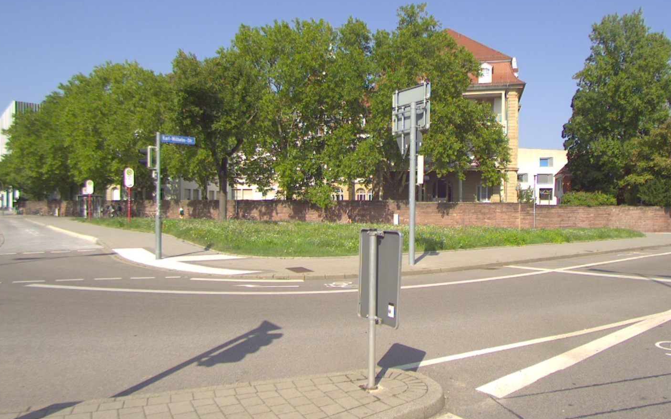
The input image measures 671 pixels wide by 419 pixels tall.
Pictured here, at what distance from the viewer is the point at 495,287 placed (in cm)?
1000

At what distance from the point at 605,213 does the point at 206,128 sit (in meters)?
33.6

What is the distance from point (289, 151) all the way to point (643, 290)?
119 feet

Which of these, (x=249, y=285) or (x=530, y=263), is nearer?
(x=249, y=285)

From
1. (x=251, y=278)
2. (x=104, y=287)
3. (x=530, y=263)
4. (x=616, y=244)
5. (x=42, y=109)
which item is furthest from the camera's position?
(x=42, y=109)

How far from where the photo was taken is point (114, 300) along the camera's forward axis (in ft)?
26.1

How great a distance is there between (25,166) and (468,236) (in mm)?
61514

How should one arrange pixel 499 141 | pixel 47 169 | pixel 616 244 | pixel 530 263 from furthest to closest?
pixel 47 169 > pixel 499 141 > pixel 616 244 > pixel 530 263

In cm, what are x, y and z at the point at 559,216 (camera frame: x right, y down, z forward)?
(1933, 59, 3979)

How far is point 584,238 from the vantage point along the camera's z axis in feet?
82.4

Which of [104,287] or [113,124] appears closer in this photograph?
[104,287]

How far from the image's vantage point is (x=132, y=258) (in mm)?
13502

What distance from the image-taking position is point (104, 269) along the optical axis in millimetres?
11544

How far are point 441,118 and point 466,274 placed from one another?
89.8 ft

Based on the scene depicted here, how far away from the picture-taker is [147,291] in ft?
29.4

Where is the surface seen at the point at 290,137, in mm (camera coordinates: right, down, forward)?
(-4851, -7614, 52559)

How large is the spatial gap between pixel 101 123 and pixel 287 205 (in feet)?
67.9

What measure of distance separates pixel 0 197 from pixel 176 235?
7891cm

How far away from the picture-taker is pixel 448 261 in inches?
562

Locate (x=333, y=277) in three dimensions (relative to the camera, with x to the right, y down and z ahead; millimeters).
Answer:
(-31, 1628, 11783)

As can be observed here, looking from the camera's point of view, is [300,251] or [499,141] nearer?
[300,251]

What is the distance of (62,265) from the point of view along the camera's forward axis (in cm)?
1196

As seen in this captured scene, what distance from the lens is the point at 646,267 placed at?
1344 centimetres
